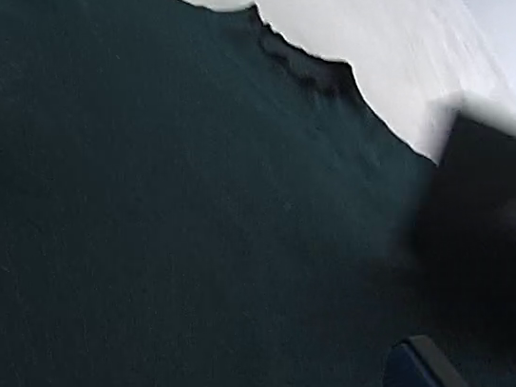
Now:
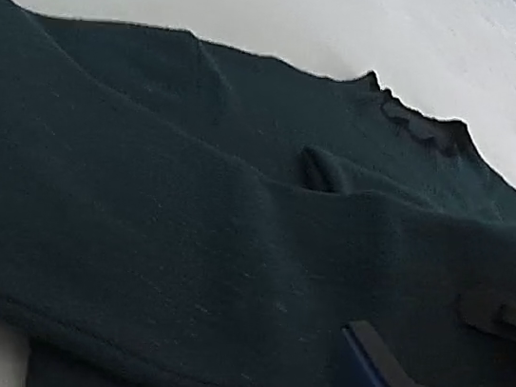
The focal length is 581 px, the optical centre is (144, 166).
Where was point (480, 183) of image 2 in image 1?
[359, 127]
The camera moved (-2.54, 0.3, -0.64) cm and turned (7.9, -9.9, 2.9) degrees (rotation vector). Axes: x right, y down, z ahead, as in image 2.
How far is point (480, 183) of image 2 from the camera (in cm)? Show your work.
In image 1: (359, 127)
Lens distortion: too large to triangulate
Estimated depth ≈ 39.1 cm
